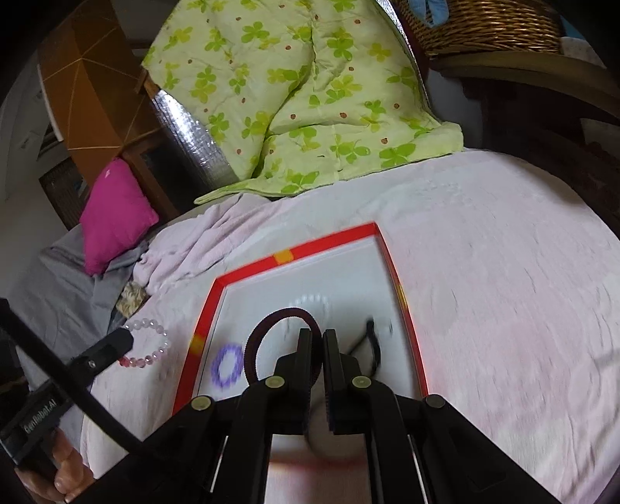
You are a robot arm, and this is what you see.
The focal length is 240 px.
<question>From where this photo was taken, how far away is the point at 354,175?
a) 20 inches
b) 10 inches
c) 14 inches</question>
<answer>a</answer>
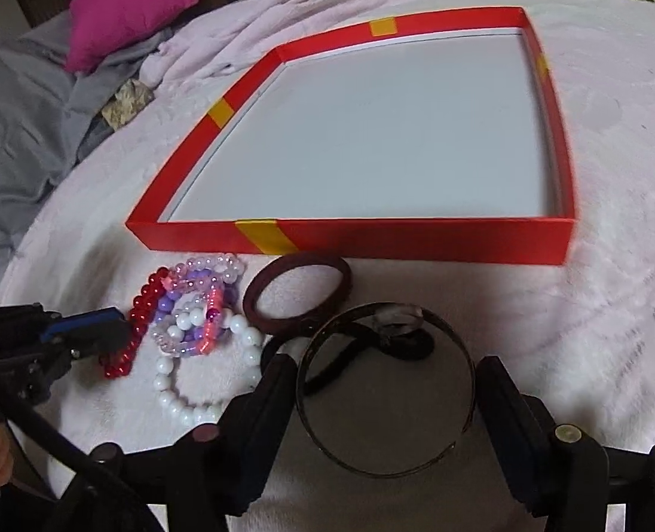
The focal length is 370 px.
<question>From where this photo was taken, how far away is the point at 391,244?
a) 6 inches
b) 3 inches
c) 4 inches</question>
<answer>a</answer>
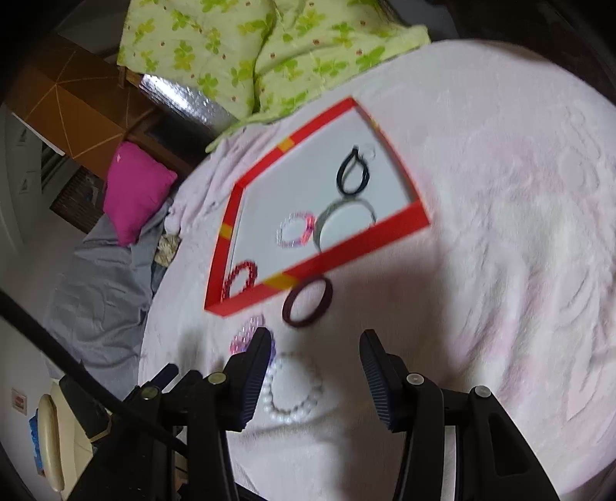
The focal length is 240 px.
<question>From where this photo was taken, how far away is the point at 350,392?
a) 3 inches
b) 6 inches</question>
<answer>b</answer>
